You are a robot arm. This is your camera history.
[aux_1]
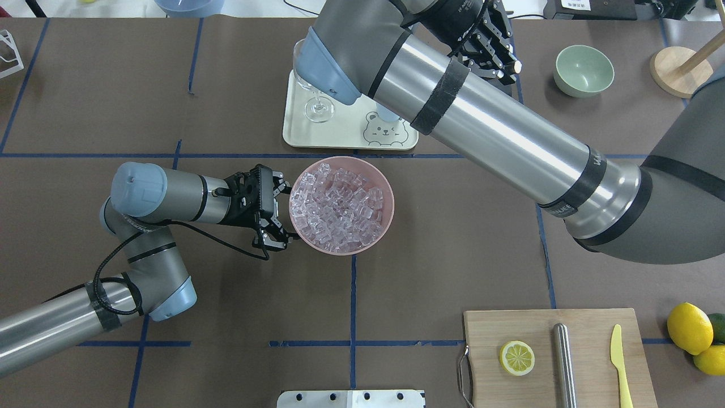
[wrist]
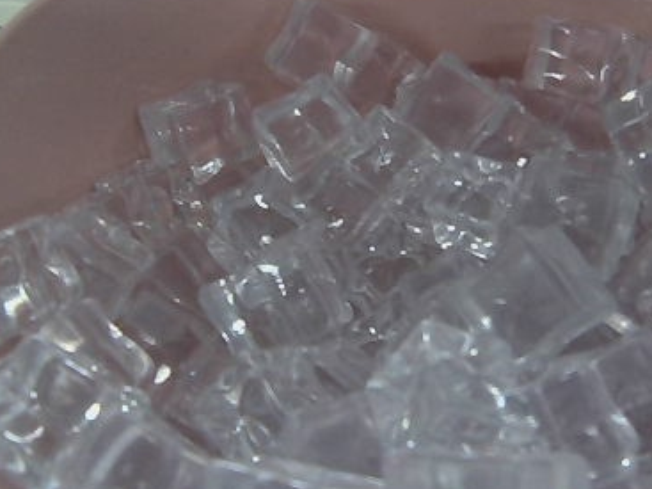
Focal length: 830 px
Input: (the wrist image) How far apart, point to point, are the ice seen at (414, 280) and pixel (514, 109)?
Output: 6 cm
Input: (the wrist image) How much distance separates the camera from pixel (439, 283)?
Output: 19 cm
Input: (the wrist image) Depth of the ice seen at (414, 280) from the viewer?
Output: 19 cm
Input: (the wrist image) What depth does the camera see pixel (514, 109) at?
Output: 21 cm
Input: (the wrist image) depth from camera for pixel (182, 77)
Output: 23 cm
